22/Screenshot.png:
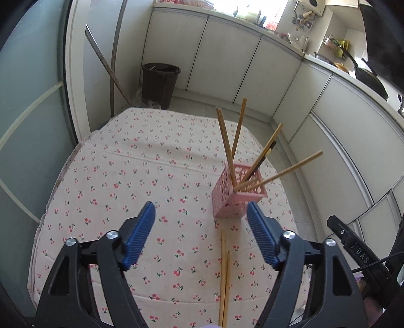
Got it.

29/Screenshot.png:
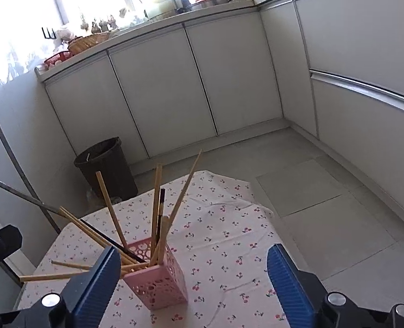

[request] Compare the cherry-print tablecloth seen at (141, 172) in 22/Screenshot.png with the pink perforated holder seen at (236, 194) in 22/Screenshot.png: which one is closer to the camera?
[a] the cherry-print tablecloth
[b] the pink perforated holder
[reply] b
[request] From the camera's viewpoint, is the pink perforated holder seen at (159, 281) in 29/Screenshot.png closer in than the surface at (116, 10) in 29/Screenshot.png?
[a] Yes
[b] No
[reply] a
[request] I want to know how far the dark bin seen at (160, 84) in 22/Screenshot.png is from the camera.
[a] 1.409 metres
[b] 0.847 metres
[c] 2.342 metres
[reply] b
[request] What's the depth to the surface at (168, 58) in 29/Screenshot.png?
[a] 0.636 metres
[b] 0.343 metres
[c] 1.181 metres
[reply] c
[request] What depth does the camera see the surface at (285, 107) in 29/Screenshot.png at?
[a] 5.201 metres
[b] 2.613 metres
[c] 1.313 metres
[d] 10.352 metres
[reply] c
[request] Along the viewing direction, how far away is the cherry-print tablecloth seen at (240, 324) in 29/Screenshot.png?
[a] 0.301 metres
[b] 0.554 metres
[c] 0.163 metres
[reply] a
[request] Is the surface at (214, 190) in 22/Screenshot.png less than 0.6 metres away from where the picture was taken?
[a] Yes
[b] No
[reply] a
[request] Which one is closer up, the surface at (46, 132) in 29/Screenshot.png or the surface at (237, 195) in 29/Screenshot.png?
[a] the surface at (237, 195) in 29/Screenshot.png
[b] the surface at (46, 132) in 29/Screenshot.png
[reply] a
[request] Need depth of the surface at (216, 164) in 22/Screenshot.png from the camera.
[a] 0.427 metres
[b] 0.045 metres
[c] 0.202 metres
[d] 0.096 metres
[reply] a
